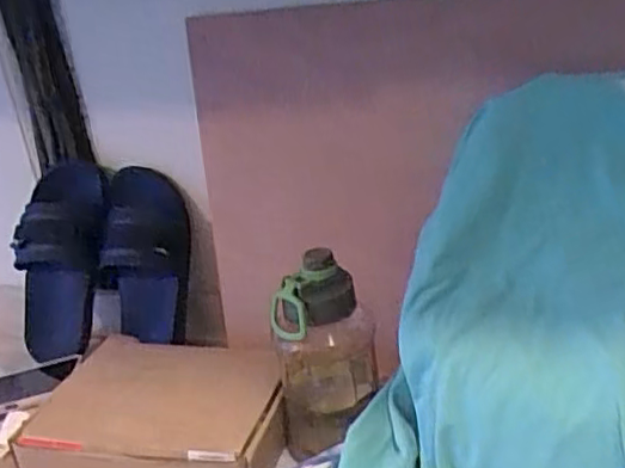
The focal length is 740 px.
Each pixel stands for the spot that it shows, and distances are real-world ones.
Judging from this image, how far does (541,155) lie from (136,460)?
1.720ft

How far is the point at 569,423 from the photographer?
60.6cm

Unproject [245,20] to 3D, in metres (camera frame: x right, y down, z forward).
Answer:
(-0.076, -0.242, 0.845)

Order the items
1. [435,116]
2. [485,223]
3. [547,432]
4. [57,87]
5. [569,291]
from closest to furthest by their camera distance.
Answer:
[547,432] < [569,291] < [485,223] < [435,116] < [57,87]

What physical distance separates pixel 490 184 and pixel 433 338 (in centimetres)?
18.9

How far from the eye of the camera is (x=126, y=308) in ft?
3.672

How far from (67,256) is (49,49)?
0.953 feet

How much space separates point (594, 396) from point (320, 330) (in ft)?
0.917

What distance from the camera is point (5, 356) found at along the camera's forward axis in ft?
3.696

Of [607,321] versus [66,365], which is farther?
[66,365]

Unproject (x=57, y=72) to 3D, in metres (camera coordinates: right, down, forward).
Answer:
(-0.340, -0.217, 1.003)

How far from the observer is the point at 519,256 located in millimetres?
720

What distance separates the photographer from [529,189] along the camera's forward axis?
758mm

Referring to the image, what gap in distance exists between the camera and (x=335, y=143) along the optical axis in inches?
35.13

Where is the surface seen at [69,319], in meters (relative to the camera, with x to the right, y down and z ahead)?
(-0.353, 0.124, 1.092)

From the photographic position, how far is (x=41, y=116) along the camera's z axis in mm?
1072

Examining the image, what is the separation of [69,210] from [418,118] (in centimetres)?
53.9

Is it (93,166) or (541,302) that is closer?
(541,302)

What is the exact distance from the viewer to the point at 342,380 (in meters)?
0.875

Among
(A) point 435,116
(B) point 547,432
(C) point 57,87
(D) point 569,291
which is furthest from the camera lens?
(C) point 57,87

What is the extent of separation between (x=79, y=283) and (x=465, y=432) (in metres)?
0.648

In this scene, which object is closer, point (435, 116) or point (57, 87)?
point (435, 116)

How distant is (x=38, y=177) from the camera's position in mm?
1130
